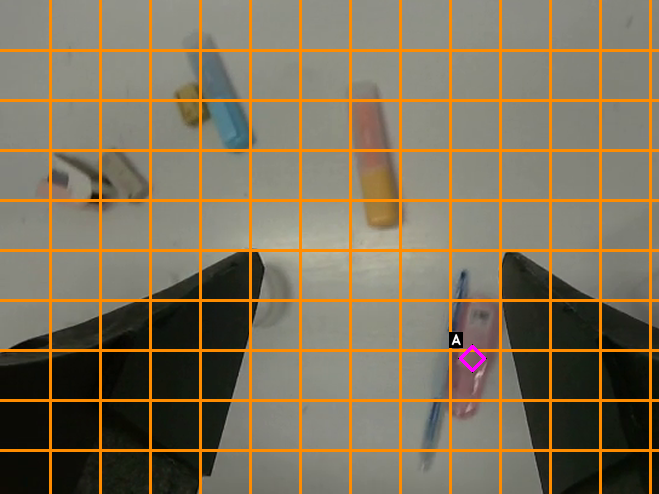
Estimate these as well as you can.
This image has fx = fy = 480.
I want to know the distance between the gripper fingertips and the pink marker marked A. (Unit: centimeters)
21.2 centimetres.
